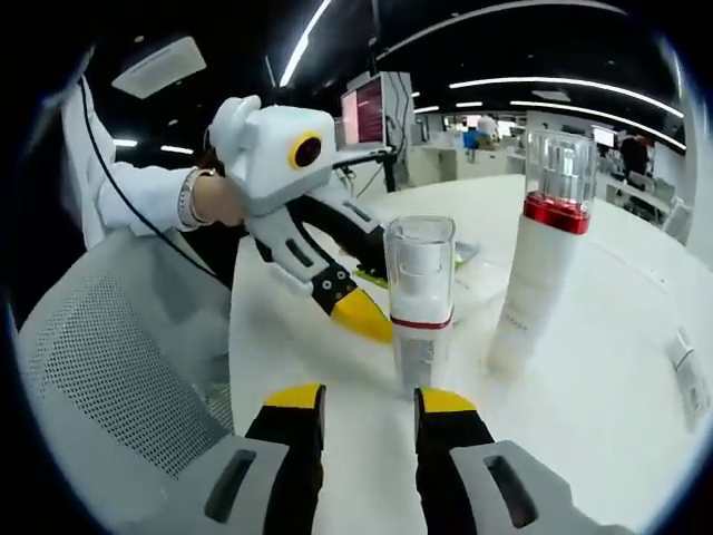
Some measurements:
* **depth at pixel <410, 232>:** 8.6 centimetres.
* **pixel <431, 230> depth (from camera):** 8.5 centimetres.
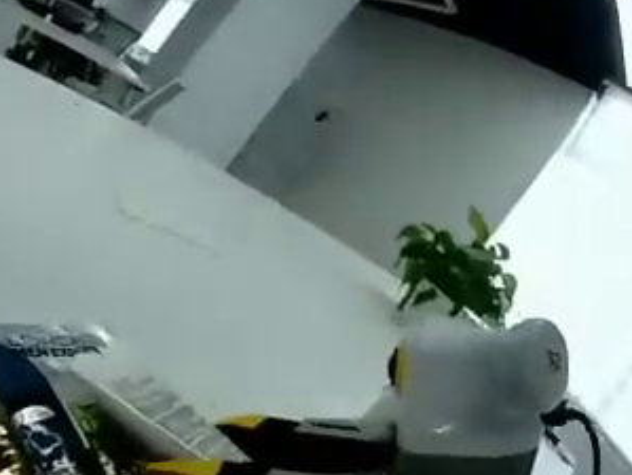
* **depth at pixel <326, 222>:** 334.4 centimetres.
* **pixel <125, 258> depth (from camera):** 40.0 centimetres.
